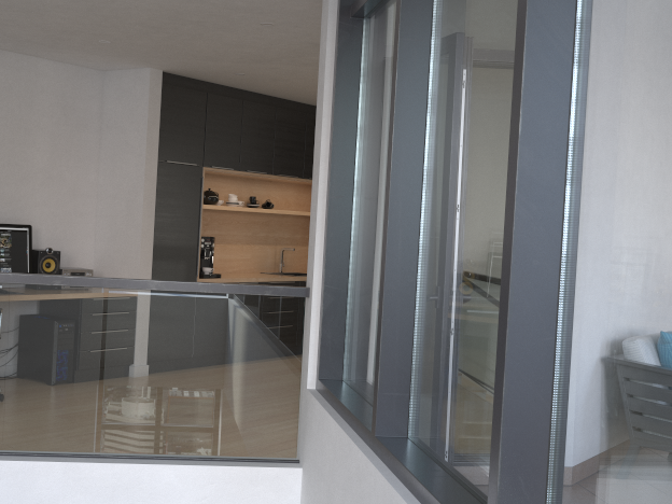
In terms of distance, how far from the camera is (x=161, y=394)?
15.6ft

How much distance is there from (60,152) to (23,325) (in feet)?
12.7

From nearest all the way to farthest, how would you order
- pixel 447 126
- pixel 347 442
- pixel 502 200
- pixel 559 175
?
pixel 559 175, pixel 502 200, pixel 447 126, pixel 347 442

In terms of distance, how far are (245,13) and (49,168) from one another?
3.02 metres

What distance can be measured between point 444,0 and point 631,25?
142 cm

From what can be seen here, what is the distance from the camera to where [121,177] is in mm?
8369

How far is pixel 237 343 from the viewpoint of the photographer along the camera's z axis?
4815 millimetres

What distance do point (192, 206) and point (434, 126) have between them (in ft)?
18.3

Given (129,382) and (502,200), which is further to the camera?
(129,382)

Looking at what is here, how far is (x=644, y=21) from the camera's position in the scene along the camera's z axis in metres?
1.99

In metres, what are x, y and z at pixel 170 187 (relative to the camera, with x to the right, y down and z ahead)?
(-1.48, -0.58, 8.49)

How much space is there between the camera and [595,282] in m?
2.15

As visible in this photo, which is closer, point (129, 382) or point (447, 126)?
point (447, 126)

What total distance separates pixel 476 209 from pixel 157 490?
252 cm

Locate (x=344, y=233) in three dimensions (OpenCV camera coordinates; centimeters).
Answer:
(4, -9, 473)

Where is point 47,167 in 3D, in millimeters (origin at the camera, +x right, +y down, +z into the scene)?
(-2479, -728, 8065)

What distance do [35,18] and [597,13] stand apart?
497 centimetres

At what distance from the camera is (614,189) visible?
2.08m

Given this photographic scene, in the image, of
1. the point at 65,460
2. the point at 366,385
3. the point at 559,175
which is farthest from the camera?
the point at 65,460

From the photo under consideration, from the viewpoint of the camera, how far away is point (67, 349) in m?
4.66

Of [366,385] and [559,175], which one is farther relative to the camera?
[366,385]

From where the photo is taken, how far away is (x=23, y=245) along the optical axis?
25.3 feet

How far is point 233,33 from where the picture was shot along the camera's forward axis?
21.4 feet
